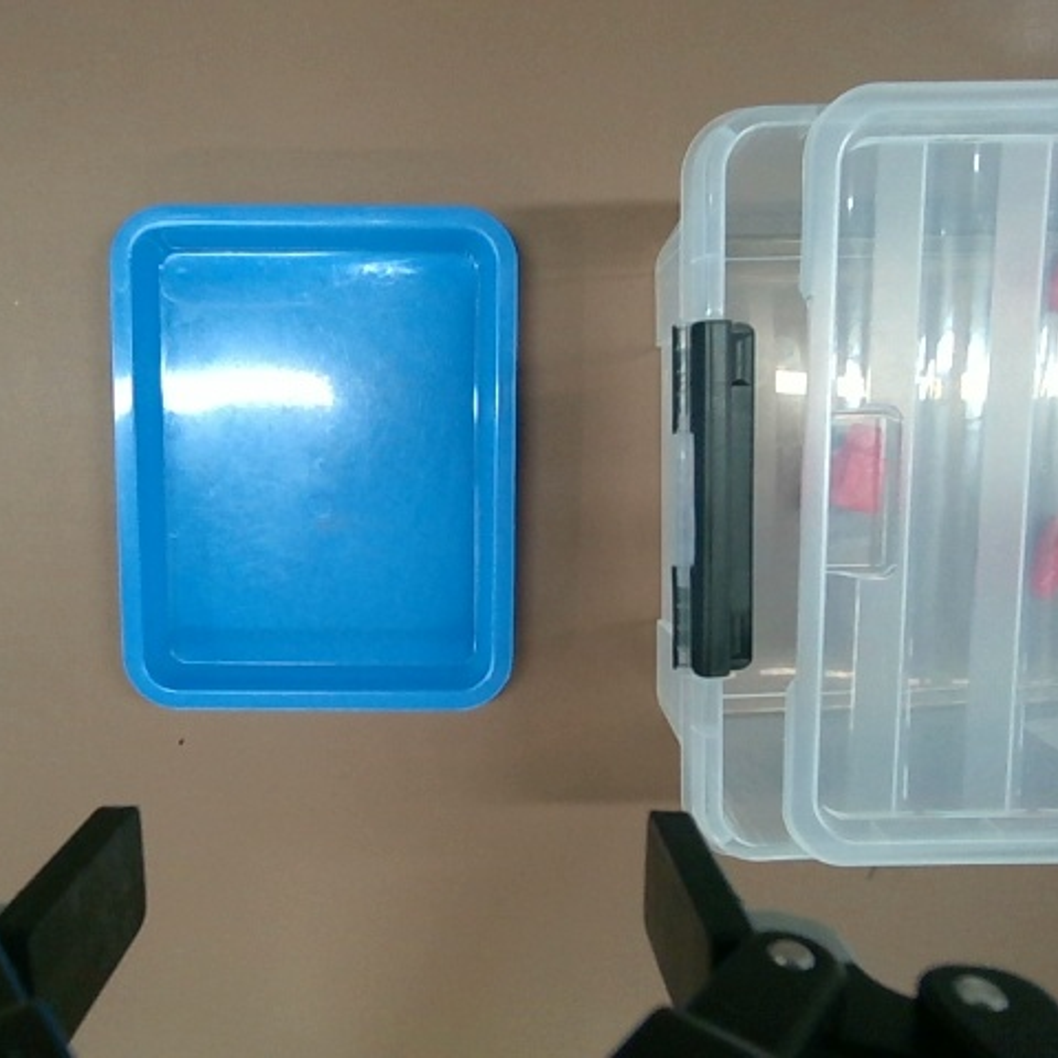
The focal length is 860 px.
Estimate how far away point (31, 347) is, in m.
0.577
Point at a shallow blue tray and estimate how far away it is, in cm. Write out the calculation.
Pixel: (314, 457)
Edge pixels: (315, 208), (315, 708)
Apparent span = 708 − 208 = 500 px
Actual span ≈ 33.0 cm
Depth = focal length × actual span / apparent span = 860 × 33.0 / 500 = 56.8 cm
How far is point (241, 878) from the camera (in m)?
0.622
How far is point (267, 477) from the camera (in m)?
0.590
